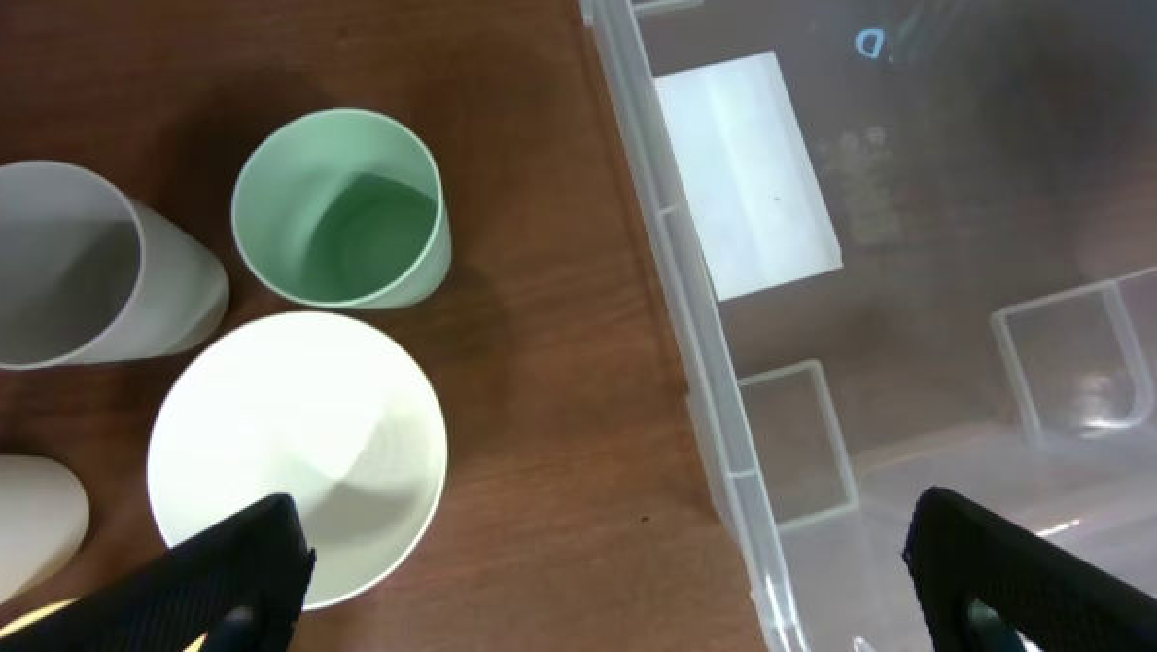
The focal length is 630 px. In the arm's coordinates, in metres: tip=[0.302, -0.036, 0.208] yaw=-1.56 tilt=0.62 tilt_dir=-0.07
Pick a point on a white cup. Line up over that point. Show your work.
White cup: at (39, 507)
Spot straight below the gripper: (586, 445)
Gap right in the image ≈ -0.229 m
Gap up in the image ≈ -0.025 m
Image right, in the arm's axes = (cos(yaw), sin(yaw)) = (cos(-1.56), sin(-1.56)) = (0.011, -1.000)
Image up, in the arm's axes = (-sin(yaw), cos(yaw)) = (1.000, 0.011)
Move = gap right × image right + gap up × image up = -0.229 × (0.011, -1.000) + (-0.025) × (1.000, 0.011) = (-0.028, 0.229) m
Goal = tip + move = (0.302, -0.036) + (-0.028, 0.229) = (0.274, 0.193) m
Length of the move = √((-0.028)² + 0.229²) = 0.231 m
Lined up before the move (within 0.02 m)? 0.231 ≥ 0.02, so no
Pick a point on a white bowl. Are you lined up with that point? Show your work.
White bowl: at (298, 415)
Spot straight below the gripper: (586, 445)
Gap right in the image ≈ -0.138 m
Gap up in the image ≈ 0.013 m
Image right, in the arm's axes = (cos(yaw), sin(yaw)) = (cos(-1.56), sin(-1.56)) = (0.011, -1.000)
Image up, in the arm's axes = (-sin(yaw), cos(yaw)) = (1.000, 0.011)
Move = gap right × image right + gap up × image up = -0.138 × (0.011, -1.000) + 0.013 × (1.000, 0.011) = (0.011, 0.138) m
Goal = tip + move = (0.302, -0.036) + (0.011, 0.138) = (0.313, 0.102) m
Length of the move = √(0.011² + 0.138²) = 0.138 m
Lined up (within 0.02 m)? 0.138 ≥ 0.02, so no
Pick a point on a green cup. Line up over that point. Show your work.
Green cup: at (337, 197)
Spot straight below the gripper: (586, 445)
Gap right in the image ≈ -0.119 m
Gap up in the image ≈ 0.114 m
Image right, in the arm's axes = (cos(yaw), sin(yaw)) = (cos(-1.56), sin(-1.56)) = (0.011, -1.000)
Image up, in the arm's axes = (-sin(yaw), cos(yaw)) = (1.000, 0.011)
Move = gap right × image right + gap up × image up = -0.119 × (0.011, -1.000) + 0.114 × (1.000, 0.011) = (0.113, 0.120) m
Goal = tip + move = (0.302, -0.036) + (0.113, 0.120) = (0.415, 0.084) m
Length of the move = √(0.113² + 0.120²) = 0.165 m
Lined up before the move (within 0.02 m)? 0.165 ≥ 0.02, so no
